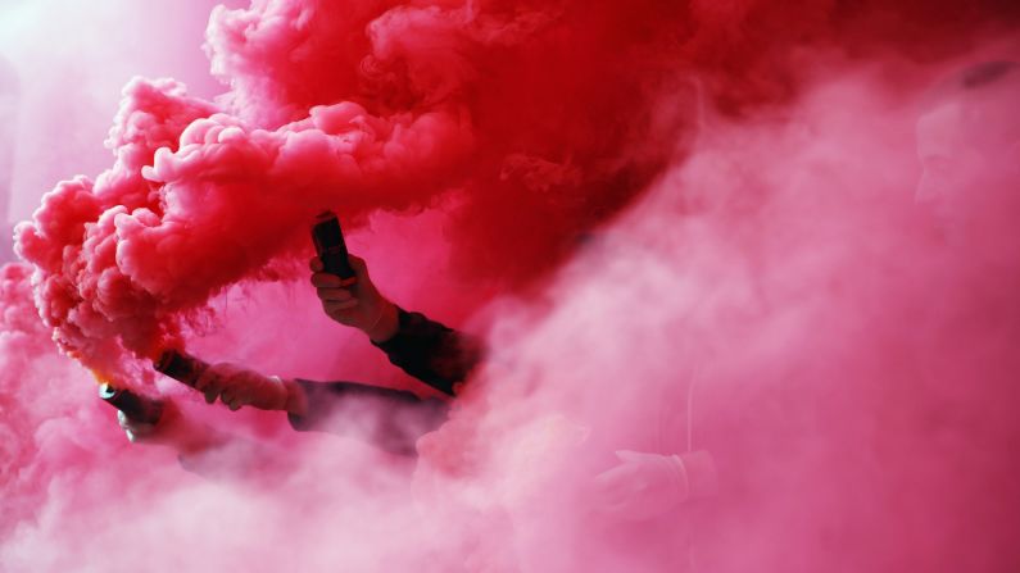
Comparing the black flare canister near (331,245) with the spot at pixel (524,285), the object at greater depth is the spot at pixel (524,285).
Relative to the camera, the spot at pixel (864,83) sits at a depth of 1.70 m.
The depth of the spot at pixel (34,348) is 2.09 m.
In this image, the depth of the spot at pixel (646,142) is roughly 1.74 m.
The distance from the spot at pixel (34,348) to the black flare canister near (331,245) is 0.92 m.
